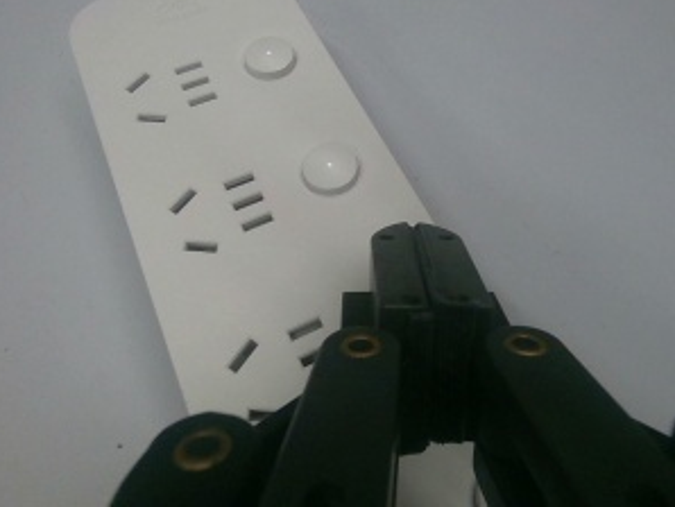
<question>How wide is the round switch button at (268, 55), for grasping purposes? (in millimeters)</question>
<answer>14 mm.</answer>
